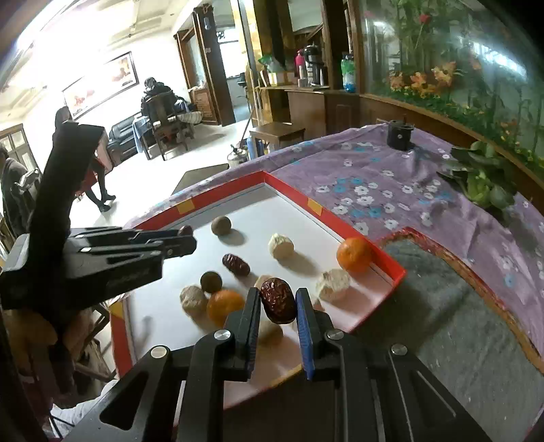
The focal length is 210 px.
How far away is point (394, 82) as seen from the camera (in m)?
0.865

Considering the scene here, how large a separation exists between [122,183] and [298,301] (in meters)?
3.349

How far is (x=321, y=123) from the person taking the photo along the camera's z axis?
1.349 metres

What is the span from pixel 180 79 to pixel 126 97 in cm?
123.8

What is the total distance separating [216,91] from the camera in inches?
111.13

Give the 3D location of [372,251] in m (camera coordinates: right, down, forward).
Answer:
(0.096, 0.009, 0.190)

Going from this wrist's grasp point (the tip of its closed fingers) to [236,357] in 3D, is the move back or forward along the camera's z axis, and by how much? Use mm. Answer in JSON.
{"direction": "back", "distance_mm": 60}

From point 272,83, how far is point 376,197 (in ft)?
6.184

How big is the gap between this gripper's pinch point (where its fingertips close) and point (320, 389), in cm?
8.7

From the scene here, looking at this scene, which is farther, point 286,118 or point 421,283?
point 286,118

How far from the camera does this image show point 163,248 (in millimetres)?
146

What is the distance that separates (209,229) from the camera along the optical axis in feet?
0.891

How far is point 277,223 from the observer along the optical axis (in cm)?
26.6

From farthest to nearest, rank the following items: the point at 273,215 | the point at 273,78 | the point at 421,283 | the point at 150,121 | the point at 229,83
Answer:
the point at 229,83 > the point at 150,121 > the point at 273,78 > the point at 273,215 > the point at 421,283

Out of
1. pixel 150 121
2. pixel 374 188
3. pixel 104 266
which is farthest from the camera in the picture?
pixel 150 121

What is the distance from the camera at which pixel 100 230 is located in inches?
5.55

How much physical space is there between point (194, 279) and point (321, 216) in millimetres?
163

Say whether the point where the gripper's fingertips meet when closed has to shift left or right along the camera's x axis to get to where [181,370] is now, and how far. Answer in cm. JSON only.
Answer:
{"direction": "left", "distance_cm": 3.6}

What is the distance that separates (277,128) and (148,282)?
158.6 centimetres

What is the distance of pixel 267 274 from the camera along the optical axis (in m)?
0.210

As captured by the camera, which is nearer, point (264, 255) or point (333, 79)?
point (264, 255)

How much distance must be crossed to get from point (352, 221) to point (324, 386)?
0.655 feet

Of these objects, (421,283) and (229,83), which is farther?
(229,83)

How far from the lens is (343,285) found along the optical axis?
0.172 m

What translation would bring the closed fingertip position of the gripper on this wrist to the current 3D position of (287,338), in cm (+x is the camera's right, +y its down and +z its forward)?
(1.0, 4.3, 3.1)

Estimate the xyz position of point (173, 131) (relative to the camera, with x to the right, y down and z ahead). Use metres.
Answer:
(-1.551, -1.710, 2.646)

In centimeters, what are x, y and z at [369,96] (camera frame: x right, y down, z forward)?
(62.7, -95.9, 103.0)
